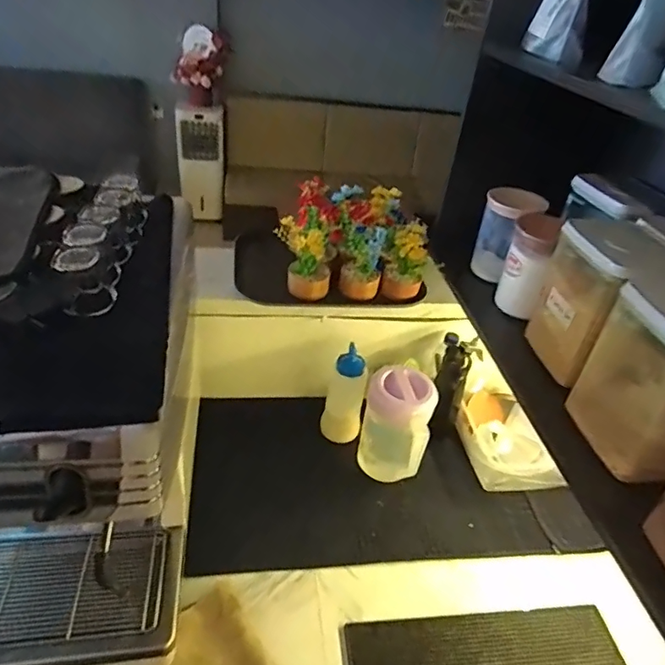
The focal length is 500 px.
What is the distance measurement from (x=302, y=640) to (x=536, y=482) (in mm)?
560

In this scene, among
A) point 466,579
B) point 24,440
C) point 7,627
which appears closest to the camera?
point 24,440

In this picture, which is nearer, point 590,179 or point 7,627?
point 7,627

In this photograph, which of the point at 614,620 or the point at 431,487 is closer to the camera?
the point at 614,620

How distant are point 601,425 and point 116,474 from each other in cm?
54.6

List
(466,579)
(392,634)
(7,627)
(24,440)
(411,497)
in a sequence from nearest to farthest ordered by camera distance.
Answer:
(24,440)
(7,627)
(392,634)
(466,579)
(411,497)

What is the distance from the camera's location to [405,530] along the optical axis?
95.1 centimetres

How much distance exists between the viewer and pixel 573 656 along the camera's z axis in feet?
2.602

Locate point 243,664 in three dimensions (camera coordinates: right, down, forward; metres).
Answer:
(-0.131, 0.486, 0.730)

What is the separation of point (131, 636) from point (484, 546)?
24.30 inches

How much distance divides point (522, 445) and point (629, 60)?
82.6 centimetres

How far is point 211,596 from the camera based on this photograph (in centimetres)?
79.3

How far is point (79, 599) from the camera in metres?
0.632

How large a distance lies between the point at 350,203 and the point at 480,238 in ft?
0.902

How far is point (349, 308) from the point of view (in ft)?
3.297

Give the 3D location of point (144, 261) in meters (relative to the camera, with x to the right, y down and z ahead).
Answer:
(-0.227, -0.085, 0.602)

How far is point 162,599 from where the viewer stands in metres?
0.642

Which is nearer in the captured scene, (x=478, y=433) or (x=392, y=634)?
(x=392, y=634)

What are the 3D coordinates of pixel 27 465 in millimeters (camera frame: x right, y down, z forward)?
(-272, 119, 444)

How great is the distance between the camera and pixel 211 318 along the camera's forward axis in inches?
36.37

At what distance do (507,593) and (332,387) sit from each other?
0.500 metres

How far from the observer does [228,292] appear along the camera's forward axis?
39.69 inches

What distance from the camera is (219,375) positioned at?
1053mm
